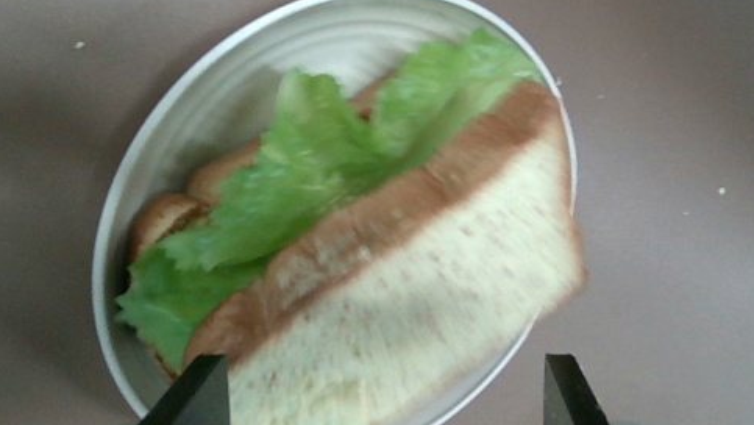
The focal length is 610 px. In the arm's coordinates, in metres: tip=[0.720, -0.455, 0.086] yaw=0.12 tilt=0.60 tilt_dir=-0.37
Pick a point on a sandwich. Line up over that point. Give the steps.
Sandwich: pixel (383, 239)
Where the gripper would land: (352, 329)
Gap right in the image ≈ 0.012 m
Gap up in the image ≈ 0.027 m
Image right, in the arm's axes = (cos(yaw), sin(yaw)) = (cos(0.12), sin(0.12)) = (0.993, 0.120)
Image up, in the arm's axes = (-sin(yaw), cos(yaw)) = (-0.120, 0.993)
Move = gap right · image right + gap up · image up = 0.012 · (0.993, 0.120) + 0.027 · (-0.120, 0.993) = (0.009, 0.028) m
New position = tip + move = (0.720, -0.455) + (0.009, 0.028) = (0.729, -0.427) m
Distance to move = √(0.009² + 0.028²) = 0.029 m
Already lined up (within 0.02 m)? 0.029 ≥ 0.02, so no
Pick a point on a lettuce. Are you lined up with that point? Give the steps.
Lettuce: pixel (323, 157)
Where the gripper would land: (352, 329)
Gap right in the image ≈ 0.006 m (as if seen from straight overhead; perspective puts the point's pixel left of the landing spot)
Gap up in the image ≈ 0.046 m
Image right, in the arm's axes = (cos(yaw), sin(yaw)) = (cos(0.12), sin(0.12)) = (0.993, 0.120)
Image up, in the arm's axes = (-sin(yaw), cos(yaw)) = (-0.120, 0.993)
Move = gap right · image right + gap up · image up = 0.006 · (0.993, 0.120) + 0.046 · (-0.120, 0.993) = (0.000, 0.046) m
New position = tip + move = (0.720, -0.455) + (0.000, 0.046) = (0.720, -0.409) m
Distance to move = √(0.000² + 0.046²) = 0.046 m
Lined up (within 0.02 m)? 0.046 ≥ 0.02, so no
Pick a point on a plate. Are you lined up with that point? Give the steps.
Plate: pixel (352, 35)
Where the gripper would land: (352, 329)
Gap right in the image ≈ 0.034 m
Gap up in the image ≈ 0.076 m
Image right, in the arm's axes = (cos(yaw), sin(yaw)) = (cos(0.12), sin(0.12)) = (0.993, 0.120)
Image up, in the arm's axes = (-sin(yaw), cos(yaw)) = (-0.120, 0.993)
Move = gap right · image right + gap up · image up = 0.034 · (0.993, 0.120) + 0.076 · (-0.120, 0.993) = (0.025, 0.080) m
New position = tip + move = (0.720, -0.455) + (0.025, 0.080) = (0.745, -0.375) m
Distance to move = √(0.025² + 0.080²) = 0.084 m
Lined up (within 0.02 m)? 0.084 ≥ 0.02, so no
